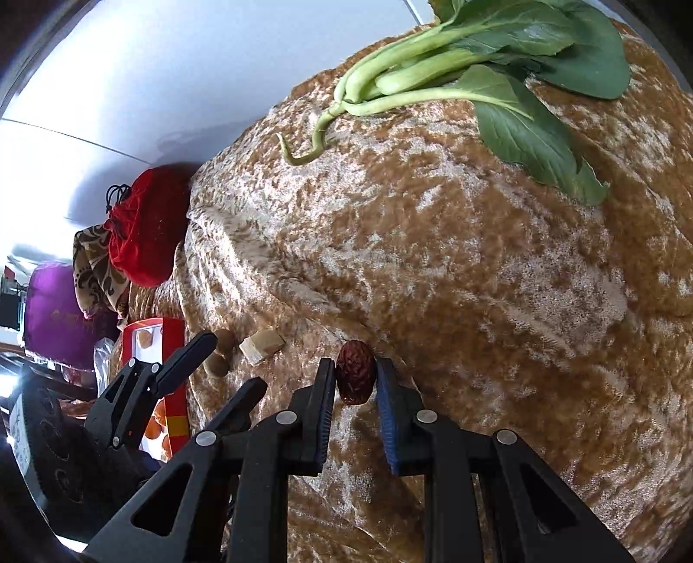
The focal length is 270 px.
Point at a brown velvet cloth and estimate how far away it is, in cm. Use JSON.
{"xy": [530, 311], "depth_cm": 9.1}
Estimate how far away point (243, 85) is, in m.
0.19
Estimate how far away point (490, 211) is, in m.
0.10
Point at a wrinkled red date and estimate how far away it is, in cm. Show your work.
Position in the image: (354, 374)
Opposite edges: (355, 340), (355, 404)
Apparent size = 404 - 340 = 64 px
Actual size ≈ 2.9 cm
Distance from the camera = focal length × actual size / apparent size = 270 × 2.9 / 64 = 12.2 cm
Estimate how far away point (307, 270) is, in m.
0.16
